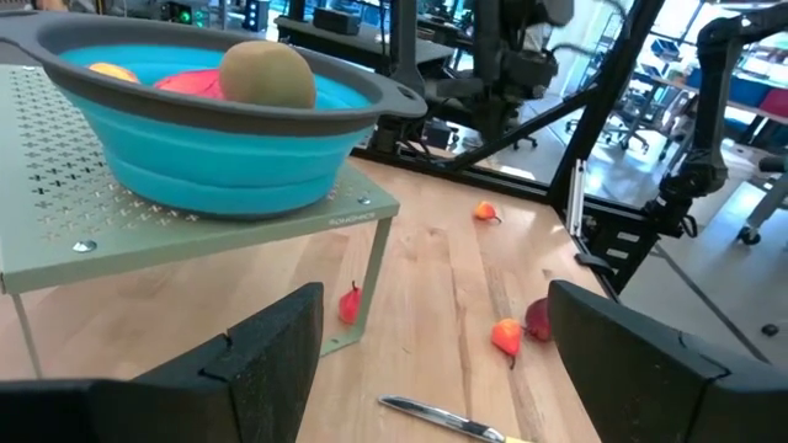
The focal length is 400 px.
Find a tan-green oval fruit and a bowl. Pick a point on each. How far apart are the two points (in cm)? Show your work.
Tan-green oval fruit: pixel (266, 78), depth: about 21.5 cm
Bowl: pixel (223, 159), depth: about 19.1 cm
Gap across the image: about 5.0 cm
Depth gap = 21.5 - 19.1 = 2.4 cm
Straight-line distance = sqrt(gap across the image^2 + depth gap^2) = sqrt(5.0^2 + 2.4^2) = 5.5 cm
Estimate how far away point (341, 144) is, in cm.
22.1
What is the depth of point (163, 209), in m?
0.231
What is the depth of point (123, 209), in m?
0.222
